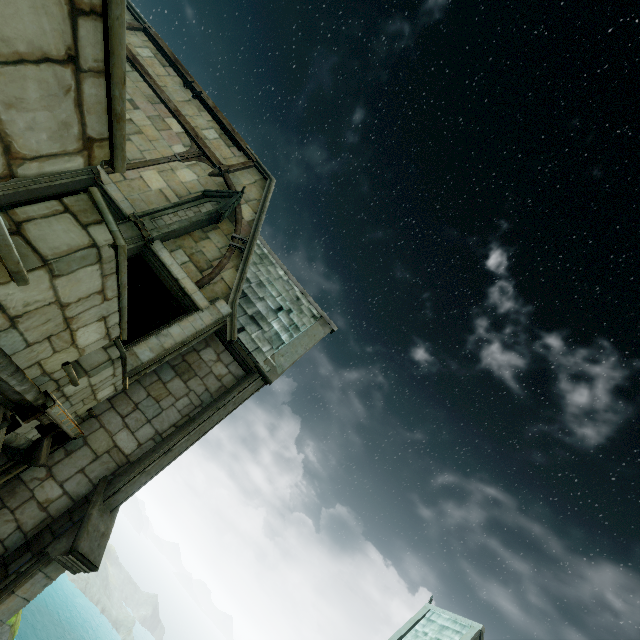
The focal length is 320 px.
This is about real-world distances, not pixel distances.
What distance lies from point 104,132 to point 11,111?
48 centimetres

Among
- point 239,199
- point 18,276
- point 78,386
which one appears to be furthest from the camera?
point 239,199

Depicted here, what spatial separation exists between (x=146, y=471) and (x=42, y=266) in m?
6.94

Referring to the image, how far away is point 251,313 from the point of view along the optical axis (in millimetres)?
11609

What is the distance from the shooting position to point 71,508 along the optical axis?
7023mm

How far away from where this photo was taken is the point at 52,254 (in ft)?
8.93

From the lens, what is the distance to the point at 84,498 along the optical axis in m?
7.19

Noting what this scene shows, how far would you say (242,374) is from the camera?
10.1m

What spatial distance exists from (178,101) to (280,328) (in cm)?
1033

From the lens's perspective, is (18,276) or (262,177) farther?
(262,177)

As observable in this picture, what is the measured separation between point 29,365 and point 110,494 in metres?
5.13

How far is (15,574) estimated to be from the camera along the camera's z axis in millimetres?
6047

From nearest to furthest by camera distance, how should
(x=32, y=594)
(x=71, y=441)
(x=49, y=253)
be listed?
(x=49, y=253)
(x=32, y=594)
(x=71, y=441)

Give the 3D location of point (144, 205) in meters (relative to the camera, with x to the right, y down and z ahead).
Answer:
(-5.79, -3.78, 10.56)

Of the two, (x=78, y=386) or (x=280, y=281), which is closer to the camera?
(x=78, y=386)

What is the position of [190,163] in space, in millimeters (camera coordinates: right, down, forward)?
(-4932, -5960, 12188)

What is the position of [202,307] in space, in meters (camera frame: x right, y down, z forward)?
(-3.61, -0.38, 9.82)

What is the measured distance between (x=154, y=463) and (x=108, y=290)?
6.10 metres

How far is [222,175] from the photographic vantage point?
12602 mm

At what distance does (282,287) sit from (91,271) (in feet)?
35.8

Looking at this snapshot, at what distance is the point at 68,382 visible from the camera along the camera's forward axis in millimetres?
5102

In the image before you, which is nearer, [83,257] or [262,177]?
[83,257]

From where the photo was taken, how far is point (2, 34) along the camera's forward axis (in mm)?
1370
